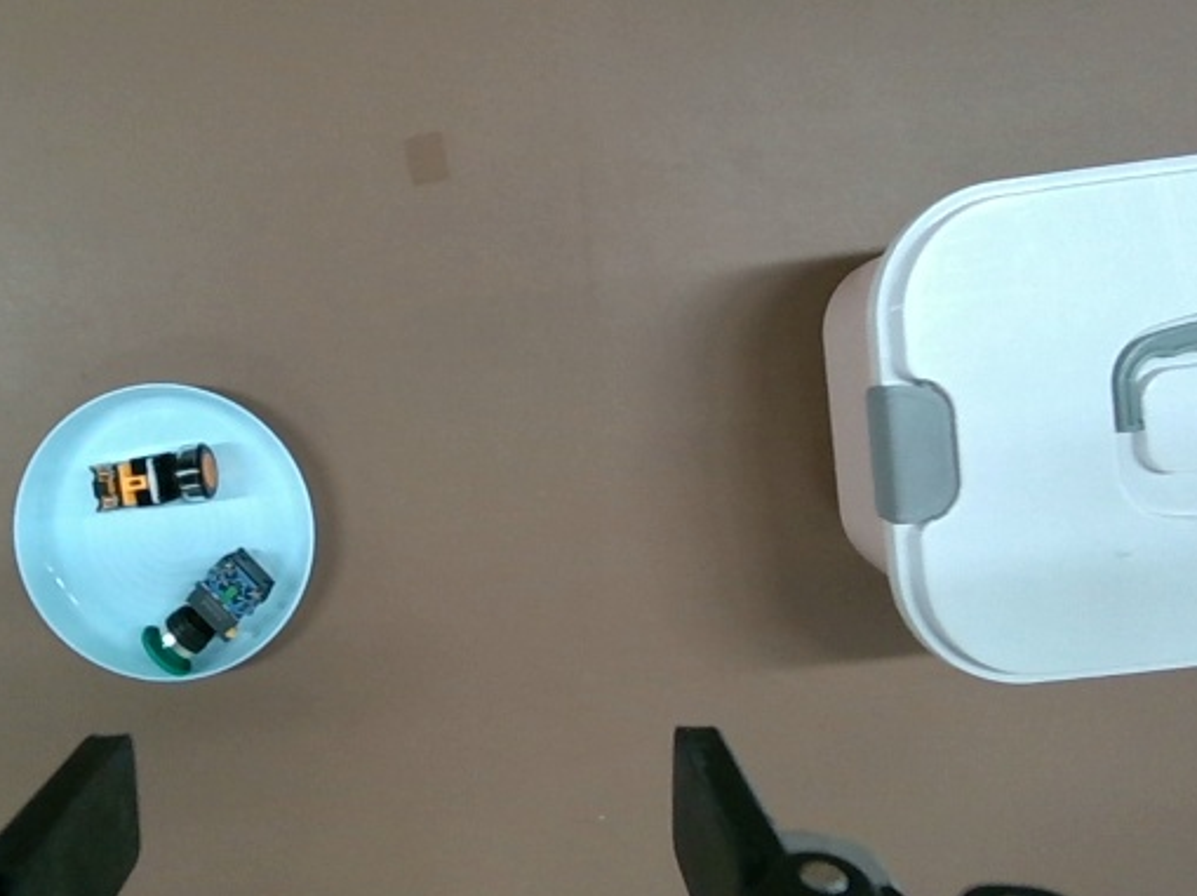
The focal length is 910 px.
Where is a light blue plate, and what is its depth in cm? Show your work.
Location: (62, 546)
Endpoints: (16, 562), (311, 503)
Span in pixels = √((311 - 16)² + (562 - 503)²) = 301 px
Physical span ≈ 18.9 cm
Depth = focal length · physical span / span in pixels = 910 · 18.9 / 301 = 57.1 cm
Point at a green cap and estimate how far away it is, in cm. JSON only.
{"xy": [208, 614], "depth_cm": 54.7}
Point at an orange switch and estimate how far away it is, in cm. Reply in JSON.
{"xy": [158, 476], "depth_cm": 53.6}
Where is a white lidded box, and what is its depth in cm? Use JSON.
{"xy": [1050, 462], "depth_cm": 41.6}
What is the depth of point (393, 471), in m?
0.57
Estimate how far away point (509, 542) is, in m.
0.58
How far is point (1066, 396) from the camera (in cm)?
41.5
